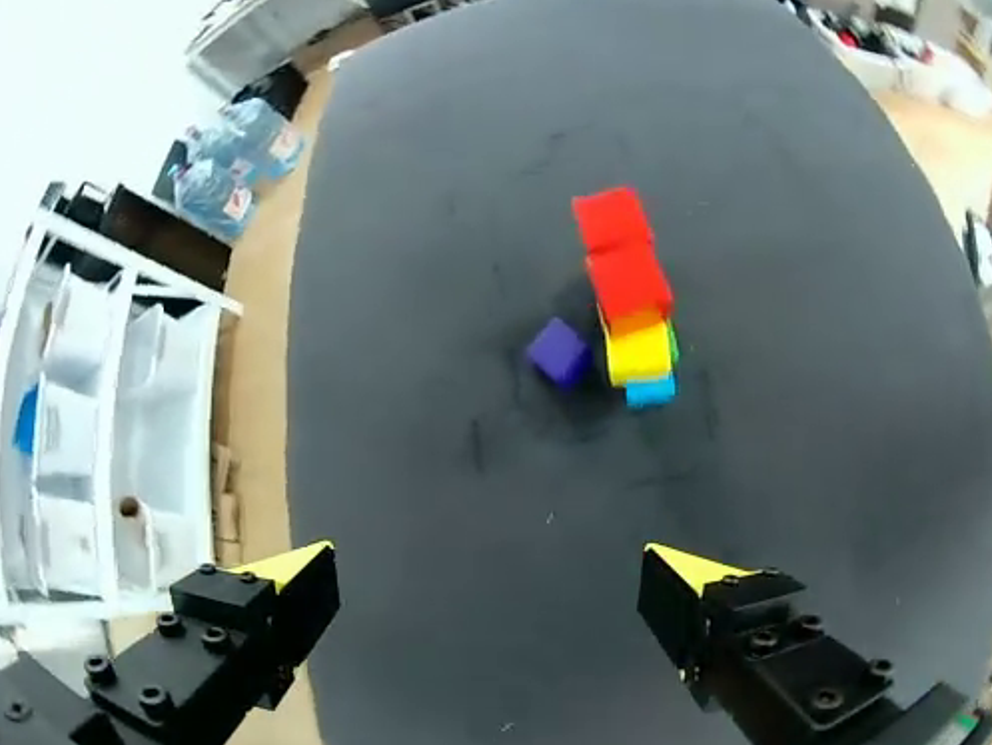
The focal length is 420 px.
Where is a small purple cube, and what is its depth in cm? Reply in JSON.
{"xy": [557, 352], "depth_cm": 26.0}
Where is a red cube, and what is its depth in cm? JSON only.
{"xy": [611, 216], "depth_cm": 17.2}
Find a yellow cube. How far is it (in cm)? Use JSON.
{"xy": [637, 356], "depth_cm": 18.6}
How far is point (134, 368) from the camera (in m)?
1.097
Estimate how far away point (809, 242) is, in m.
0.239
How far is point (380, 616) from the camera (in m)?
0.292
